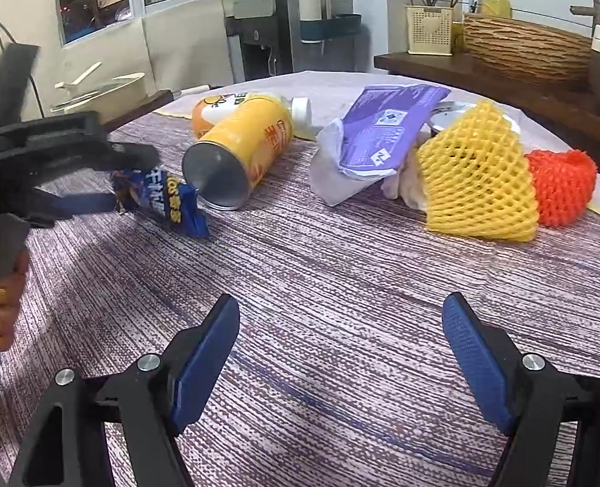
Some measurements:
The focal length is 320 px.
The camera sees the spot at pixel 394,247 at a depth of 0.220 m.
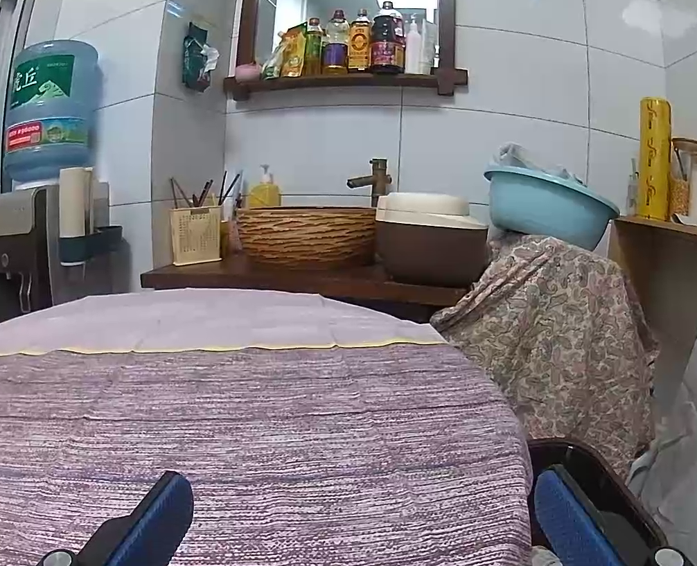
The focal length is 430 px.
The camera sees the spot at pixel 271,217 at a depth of 0.945 m.
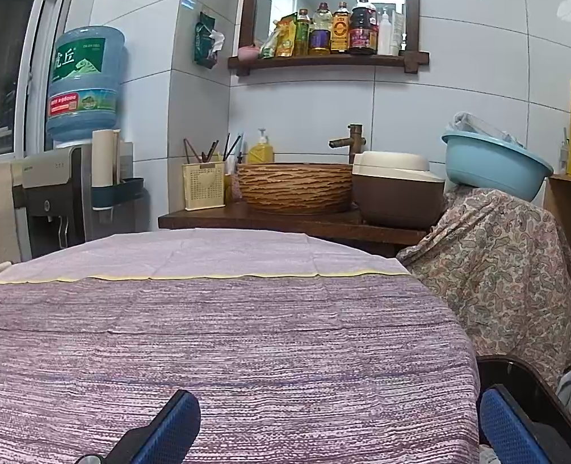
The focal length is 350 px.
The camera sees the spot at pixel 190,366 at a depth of 0.277 m.
